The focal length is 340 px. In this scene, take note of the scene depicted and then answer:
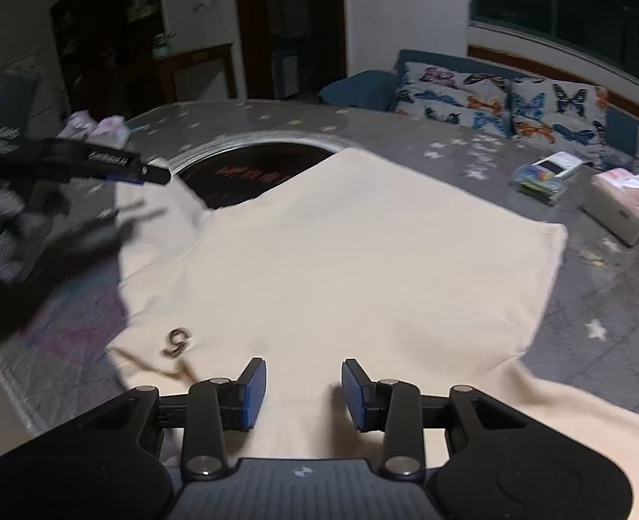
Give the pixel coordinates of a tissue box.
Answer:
[621, 202]

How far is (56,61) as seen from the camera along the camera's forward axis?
271.5 cm

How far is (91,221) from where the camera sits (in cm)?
33.8

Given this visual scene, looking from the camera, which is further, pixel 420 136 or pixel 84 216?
pixel 420 136

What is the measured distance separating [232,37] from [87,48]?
2.23 metres

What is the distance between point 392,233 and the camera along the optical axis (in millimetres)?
282

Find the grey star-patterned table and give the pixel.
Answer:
(598,316)

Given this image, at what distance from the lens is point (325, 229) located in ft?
0.95

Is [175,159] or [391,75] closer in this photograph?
[175,159]

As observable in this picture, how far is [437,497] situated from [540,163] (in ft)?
1.68

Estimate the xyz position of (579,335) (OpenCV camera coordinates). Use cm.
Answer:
(19.6, 5.2, 19.3)

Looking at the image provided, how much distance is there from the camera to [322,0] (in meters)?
2.95

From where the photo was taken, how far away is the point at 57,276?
0.864 feet

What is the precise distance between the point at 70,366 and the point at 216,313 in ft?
0.39

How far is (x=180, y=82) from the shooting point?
97.01 inches

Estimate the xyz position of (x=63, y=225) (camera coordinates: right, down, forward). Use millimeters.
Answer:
(-327, -52, 342)

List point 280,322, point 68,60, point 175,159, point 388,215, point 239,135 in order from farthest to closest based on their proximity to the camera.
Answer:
point 68,60 → point 239,135 → point 175,159 → point 388,215 → point 280,322

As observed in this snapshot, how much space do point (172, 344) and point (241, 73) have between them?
2679 mm

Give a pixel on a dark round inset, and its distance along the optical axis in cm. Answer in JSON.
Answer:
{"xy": [253, 175], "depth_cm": 40.2}

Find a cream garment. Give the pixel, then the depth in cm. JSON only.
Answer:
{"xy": [349, 261], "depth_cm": 25.5}

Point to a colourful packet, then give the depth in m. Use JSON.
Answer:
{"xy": [539, 182], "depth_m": 0.349}

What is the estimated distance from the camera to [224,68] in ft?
7.62
